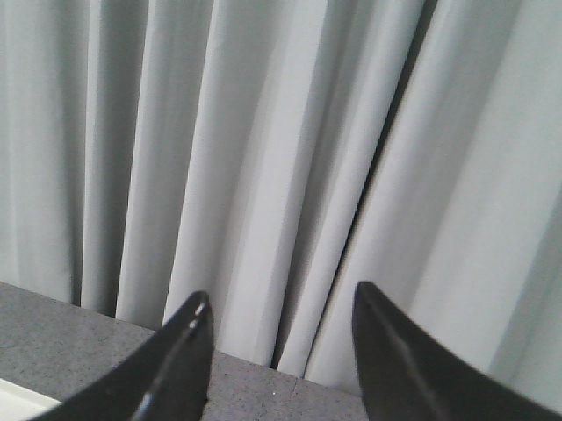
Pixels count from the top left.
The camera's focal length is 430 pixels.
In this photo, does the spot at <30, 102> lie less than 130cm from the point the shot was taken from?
yes
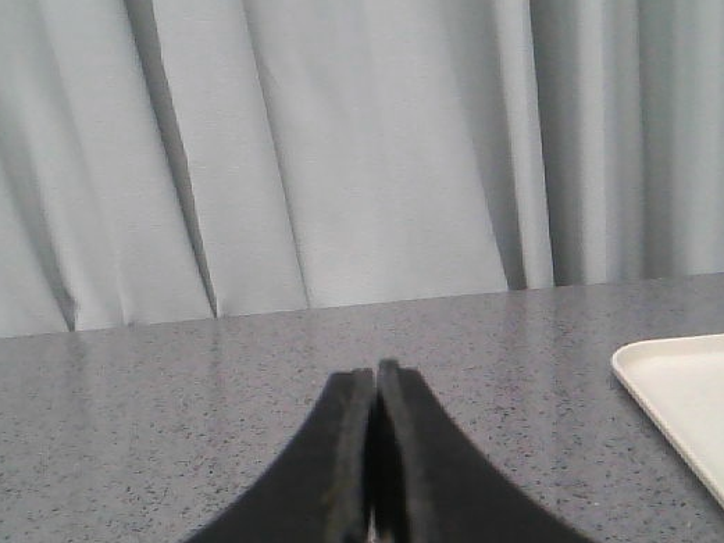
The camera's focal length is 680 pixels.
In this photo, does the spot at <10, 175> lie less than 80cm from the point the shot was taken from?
yes
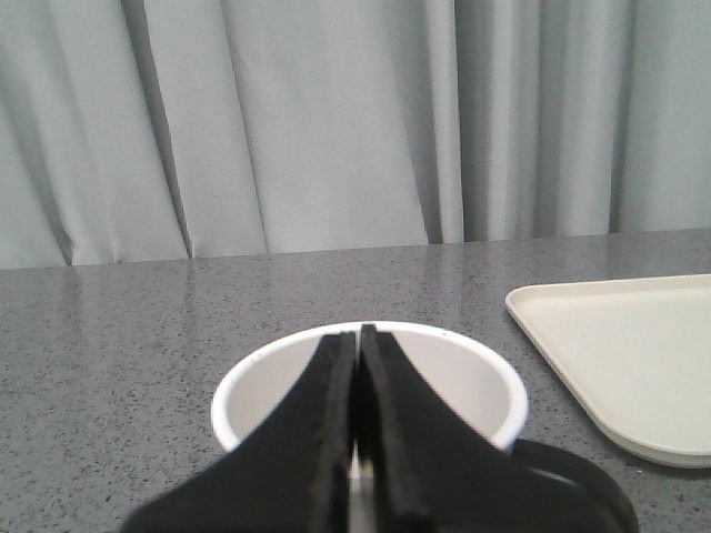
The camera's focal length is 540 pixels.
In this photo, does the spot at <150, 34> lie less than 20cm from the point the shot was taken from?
no
